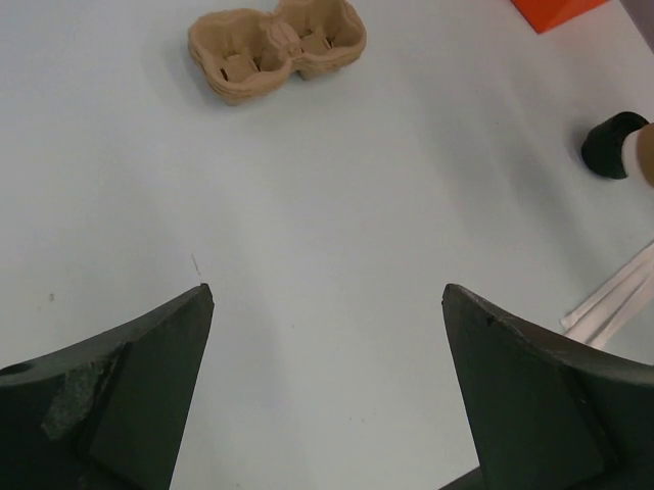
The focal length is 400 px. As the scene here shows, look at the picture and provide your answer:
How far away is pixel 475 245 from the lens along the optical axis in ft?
1.690

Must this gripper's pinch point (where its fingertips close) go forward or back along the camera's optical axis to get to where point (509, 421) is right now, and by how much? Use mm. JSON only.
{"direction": "back", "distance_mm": 53}

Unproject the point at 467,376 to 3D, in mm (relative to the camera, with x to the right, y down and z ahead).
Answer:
(43, 40, 125)

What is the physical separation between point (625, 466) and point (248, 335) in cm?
38.6

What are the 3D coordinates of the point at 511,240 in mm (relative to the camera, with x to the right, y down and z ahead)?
(241, -10, 529)

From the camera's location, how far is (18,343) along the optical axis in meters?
0.370

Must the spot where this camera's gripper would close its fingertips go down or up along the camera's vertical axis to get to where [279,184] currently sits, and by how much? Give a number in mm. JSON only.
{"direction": "up", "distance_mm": 94}

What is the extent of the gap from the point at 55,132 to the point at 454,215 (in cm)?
47.9

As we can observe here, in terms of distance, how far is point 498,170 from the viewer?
557 mm

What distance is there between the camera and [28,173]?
41.6 cm

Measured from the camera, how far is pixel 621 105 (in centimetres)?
65.4

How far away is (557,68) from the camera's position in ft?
2.113

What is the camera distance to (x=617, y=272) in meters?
0.554

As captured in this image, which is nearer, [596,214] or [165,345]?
[165,345]

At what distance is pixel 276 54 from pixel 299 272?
260 millimetres

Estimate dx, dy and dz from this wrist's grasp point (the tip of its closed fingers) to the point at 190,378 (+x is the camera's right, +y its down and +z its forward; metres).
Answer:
(-0.044, 0.025, -0.020)

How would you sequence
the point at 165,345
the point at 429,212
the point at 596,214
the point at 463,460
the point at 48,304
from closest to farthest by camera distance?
the point at 165,345 → the point at 48,304 → the point at 463,460 → the point at 429,212 → the point at 596,214

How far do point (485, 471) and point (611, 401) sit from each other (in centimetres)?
6.3

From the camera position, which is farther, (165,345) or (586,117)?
(586,117)

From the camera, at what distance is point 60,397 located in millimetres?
67

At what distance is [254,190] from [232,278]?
0.108 metres

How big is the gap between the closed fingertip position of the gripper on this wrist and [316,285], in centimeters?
30.5

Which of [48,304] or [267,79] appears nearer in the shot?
[48,304]

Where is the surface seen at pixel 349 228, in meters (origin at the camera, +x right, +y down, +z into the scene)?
(0.023, -0.024, 0.482)

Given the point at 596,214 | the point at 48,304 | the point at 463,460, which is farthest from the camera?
the point at 596,214

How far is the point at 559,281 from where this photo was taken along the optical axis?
52.9 cm

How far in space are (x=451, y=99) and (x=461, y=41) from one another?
0.115 meters
